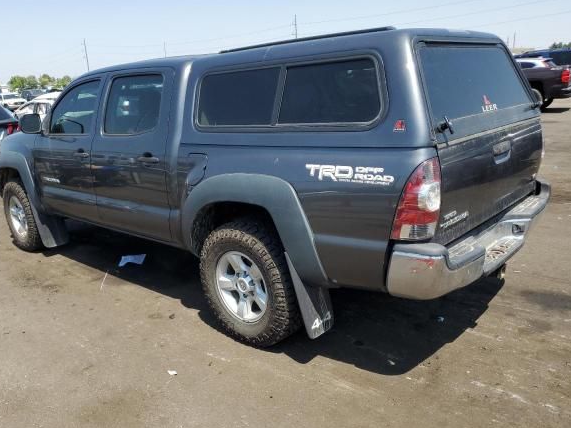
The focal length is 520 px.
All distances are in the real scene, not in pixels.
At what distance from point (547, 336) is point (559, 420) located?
0.92m

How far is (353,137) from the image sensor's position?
2809 millimetres

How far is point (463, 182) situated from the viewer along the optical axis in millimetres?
2866

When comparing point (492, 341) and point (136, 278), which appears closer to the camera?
point (492, 341)

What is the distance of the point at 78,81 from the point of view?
479cm

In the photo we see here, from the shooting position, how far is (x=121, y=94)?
432cm

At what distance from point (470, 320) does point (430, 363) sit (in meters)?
0.67

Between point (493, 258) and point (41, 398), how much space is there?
2.86 meters

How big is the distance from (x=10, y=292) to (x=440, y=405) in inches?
152

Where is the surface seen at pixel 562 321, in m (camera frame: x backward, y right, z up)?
(-3.68, 1.94, -0.75)

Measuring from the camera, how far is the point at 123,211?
4296 millimetres

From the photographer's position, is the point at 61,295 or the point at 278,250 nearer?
the point at 278,250

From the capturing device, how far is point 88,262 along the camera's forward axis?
5.44 meters

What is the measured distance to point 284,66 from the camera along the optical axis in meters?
3.20

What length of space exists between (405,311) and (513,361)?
90cm

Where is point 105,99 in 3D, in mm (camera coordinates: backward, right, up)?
(-4413, -1548, 985)

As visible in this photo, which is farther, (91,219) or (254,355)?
(91,219)

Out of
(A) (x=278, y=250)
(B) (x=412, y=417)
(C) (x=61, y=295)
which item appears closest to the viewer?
(B) (x=412, y=417)

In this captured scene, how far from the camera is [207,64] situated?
3.67 metres

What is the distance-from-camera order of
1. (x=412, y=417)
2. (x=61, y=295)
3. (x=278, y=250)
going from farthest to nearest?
(x=61, y=295)
(x=278, y=250)
(x=412, y=417)

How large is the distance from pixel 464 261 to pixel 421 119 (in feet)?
2.68

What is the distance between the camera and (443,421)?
272cm

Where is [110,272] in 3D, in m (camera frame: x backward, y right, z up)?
(-5.11, -1.74, -0.58)
